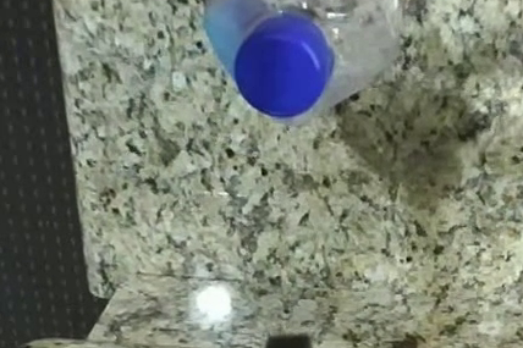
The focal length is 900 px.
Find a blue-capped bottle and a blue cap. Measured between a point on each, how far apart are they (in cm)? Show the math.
Blue-capped bottle: at (304, 11), depth ≈ 30.9 cm
Blue cap: at (282, 66), depth ≈ 28.9 cm
Gap in the image plane ≈ 2.5 cm
Depth gap = 30.9 - 28.9 = 2.0 cm
Distance = √(gap in the image plane² + depth gap²) = √(2.5² + 2.0²) = 3.2 cm
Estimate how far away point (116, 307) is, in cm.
50.6
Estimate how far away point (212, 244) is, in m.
0.53
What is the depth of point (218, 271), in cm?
53.7
